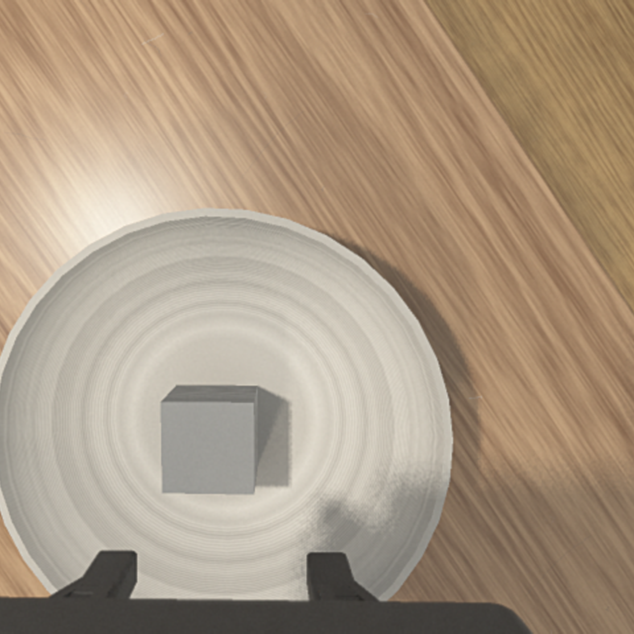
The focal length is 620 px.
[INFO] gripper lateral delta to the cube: 12 mm left.
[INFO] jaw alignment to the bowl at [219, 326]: 10 mm left, then 48 mm up.
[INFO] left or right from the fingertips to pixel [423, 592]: Right.
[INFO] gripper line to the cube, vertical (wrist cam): 6 mm up.
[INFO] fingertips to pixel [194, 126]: 21 mm left, then 135 mm up, then 133 mm forward.
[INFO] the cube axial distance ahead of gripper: 99 mm.
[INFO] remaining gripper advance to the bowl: 132 mm.
